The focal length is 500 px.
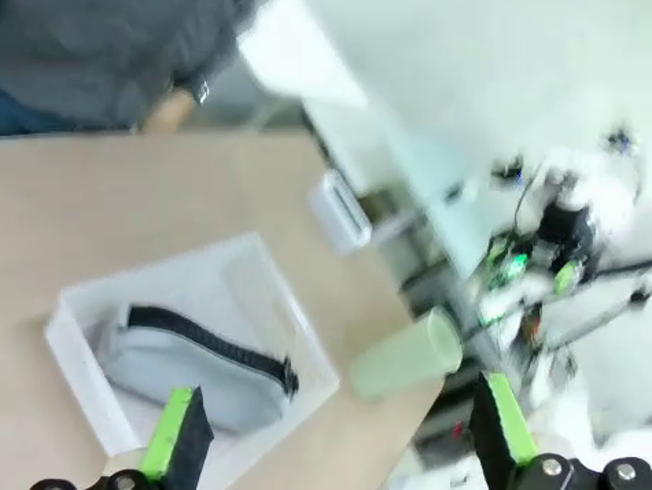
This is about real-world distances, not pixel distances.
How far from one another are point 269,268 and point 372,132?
1091 mm

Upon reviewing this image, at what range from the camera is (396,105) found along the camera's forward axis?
352.3 centimetres

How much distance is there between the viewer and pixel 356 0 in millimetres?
3048

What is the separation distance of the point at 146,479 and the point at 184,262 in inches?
16.27

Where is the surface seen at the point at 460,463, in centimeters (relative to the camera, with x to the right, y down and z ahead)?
(25.2, 40.2, 83.9)

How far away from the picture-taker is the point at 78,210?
0.50 metres

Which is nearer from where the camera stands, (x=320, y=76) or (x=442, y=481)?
(x=442, y=481)

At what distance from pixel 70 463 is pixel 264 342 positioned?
0.967 feet

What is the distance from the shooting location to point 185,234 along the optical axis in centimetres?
61.9

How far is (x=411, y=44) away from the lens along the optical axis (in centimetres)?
341.9

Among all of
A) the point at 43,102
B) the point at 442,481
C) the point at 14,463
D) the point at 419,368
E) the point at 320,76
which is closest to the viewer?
the point at 14,463

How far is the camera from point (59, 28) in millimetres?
428

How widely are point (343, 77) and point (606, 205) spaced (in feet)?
3.41

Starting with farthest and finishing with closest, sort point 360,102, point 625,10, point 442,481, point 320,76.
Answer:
point 625,10
point 360,102
point 320,76
point 442,481

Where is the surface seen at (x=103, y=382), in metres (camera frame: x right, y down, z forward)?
(-0.176, 0.110, 0.358)

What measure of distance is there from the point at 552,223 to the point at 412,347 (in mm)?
256

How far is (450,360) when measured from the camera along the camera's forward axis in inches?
26.09

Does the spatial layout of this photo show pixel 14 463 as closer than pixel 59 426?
Yes

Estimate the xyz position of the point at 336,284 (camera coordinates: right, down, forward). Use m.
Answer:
(0.019, 0.067, 0.840)

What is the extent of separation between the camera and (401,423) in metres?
0.79

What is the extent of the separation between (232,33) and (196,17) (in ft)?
0.33

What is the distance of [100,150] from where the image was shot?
1.859ft

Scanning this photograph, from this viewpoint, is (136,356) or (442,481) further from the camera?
(442,481)
